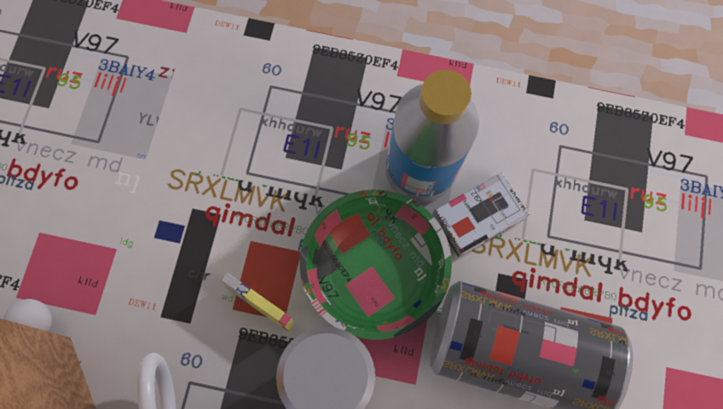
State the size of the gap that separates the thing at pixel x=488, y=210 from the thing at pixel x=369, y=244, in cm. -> 0.9 cm
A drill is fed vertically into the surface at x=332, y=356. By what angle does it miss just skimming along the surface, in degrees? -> 90°
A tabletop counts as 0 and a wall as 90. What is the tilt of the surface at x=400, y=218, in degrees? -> 48°
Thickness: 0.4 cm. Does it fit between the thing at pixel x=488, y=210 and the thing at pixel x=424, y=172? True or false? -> true
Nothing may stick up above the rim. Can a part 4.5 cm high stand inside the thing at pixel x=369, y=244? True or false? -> false
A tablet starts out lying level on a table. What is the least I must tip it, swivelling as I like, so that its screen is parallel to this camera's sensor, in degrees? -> 17°
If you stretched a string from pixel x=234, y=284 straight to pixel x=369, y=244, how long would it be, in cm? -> 10.6 cm
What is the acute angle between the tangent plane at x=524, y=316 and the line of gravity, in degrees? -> 60°
